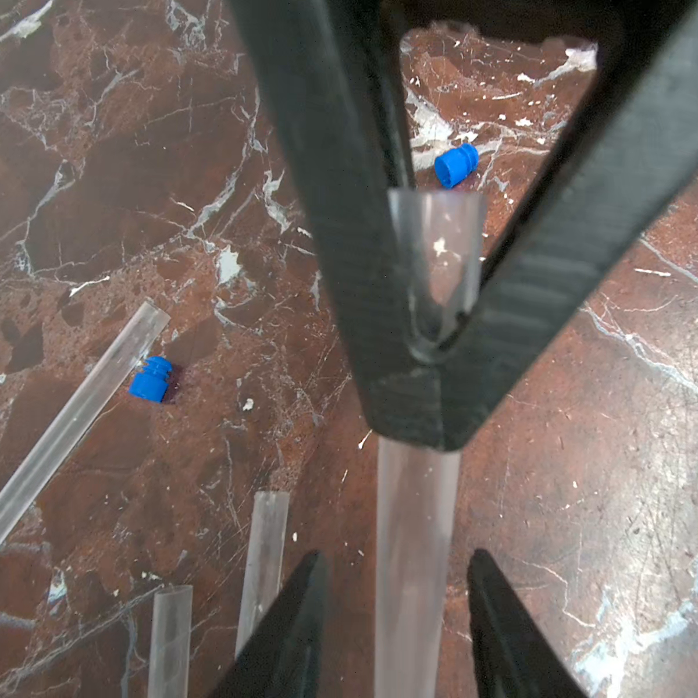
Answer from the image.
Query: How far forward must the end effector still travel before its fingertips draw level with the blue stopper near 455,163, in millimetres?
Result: 159 mm
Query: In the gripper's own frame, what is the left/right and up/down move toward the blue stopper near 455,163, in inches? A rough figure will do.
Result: 1 in to the right, then 3 in up
